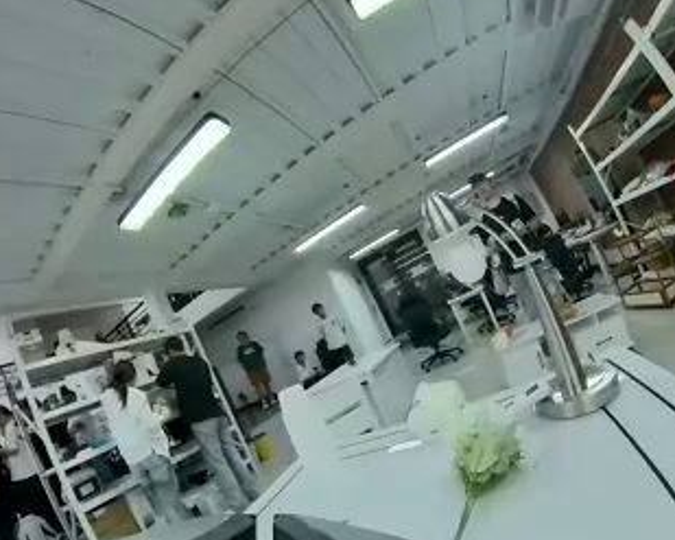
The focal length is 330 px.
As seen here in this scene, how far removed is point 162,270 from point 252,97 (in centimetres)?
284.2

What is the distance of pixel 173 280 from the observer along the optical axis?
14.372 feet

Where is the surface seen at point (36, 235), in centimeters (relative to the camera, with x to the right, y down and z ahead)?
(-251.5, -45.6, 216.6)

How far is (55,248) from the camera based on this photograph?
237.3cm

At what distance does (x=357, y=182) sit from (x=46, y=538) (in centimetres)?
577.8

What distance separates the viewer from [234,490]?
2.405m

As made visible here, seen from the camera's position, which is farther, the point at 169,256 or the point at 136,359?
the point at 169,256

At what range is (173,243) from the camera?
3.806m

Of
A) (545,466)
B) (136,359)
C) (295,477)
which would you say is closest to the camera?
(545,466)

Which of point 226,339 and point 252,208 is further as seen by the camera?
point 226,339

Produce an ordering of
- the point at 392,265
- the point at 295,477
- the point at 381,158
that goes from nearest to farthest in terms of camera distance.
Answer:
the point at 295,477 → the point at 381,158 → the point at 392,265

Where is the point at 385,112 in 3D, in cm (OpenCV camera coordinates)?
(54.4, -168.6, 361.9)

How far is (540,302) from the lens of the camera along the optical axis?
21.18 inches

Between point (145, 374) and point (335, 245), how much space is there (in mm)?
3732

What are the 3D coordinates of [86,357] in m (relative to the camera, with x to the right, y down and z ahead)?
(-2.269, 0.705, 2.380)

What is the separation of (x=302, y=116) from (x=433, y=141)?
261.2cm

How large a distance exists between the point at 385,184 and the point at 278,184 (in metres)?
2.292

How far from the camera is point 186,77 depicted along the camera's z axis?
1.824 metres

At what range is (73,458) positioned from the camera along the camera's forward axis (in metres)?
1.783

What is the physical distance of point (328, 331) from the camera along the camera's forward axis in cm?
500.1

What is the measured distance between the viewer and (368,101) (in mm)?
3391

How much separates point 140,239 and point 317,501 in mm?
3569
